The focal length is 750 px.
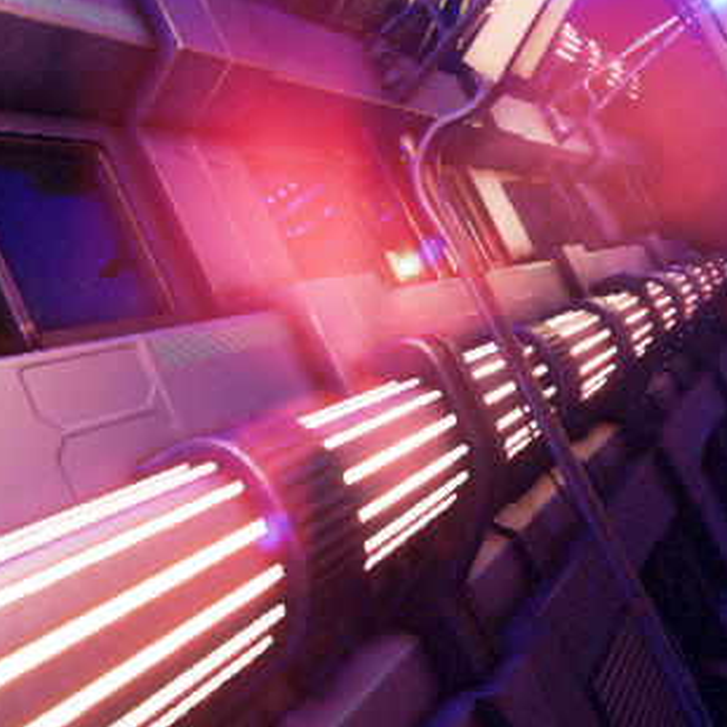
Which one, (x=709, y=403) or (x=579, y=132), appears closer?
(x=709, y=403)

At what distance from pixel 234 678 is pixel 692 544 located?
830cm

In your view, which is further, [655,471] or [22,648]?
[655,471]

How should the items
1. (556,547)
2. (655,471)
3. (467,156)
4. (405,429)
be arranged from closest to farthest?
(405,429), (556,547), (655,471), (467,156)

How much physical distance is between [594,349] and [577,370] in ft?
3.03

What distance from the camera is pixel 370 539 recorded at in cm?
315

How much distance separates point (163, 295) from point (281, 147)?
212 cm

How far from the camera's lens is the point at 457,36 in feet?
21.4

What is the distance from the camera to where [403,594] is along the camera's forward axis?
13.5ft

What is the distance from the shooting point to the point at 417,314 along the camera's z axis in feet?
17.7

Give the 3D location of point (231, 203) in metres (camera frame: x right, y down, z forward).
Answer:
(-0.87, -1.05, 4.97)

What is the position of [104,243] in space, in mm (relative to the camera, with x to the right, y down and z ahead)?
(-1503, -693, 4372)

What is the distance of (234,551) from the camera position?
2480mm

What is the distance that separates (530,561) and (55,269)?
3.83m

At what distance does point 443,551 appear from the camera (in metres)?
4.14

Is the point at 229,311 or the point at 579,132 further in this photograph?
the point at 579,132

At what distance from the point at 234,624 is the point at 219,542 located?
268 mm

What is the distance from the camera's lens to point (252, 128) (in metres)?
5.60

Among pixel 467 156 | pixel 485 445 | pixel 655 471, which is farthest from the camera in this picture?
pixel 467 156

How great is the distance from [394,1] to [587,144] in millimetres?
5528

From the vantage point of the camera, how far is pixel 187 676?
7.30 feet

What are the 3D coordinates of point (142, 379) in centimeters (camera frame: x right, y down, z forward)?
(-95, 7, 321)

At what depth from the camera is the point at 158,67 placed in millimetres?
4401
